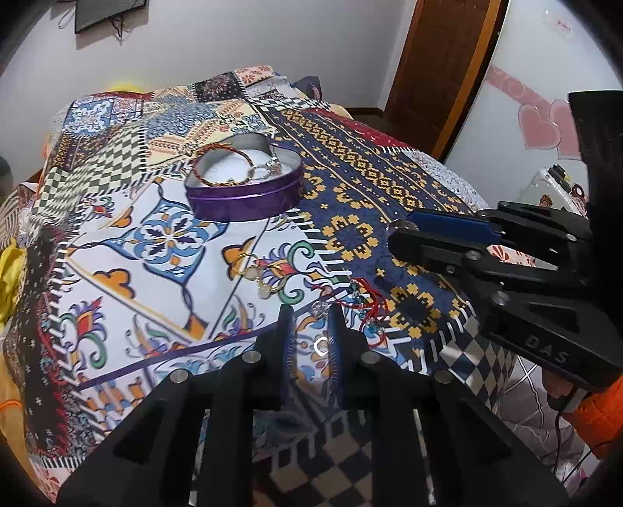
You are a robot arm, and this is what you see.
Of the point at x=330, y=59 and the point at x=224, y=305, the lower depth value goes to the point at x=224, y=305.
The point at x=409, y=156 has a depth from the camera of 28.6 centimetres.
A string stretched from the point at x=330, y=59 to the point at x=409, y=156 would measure 160.6 centimetres.
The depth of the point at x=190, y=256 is 15.3 centimetres.
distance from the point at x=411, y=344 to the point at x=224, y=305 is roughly 11.6 centimetres
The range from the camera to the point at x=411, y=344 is 13.1 centimetres.
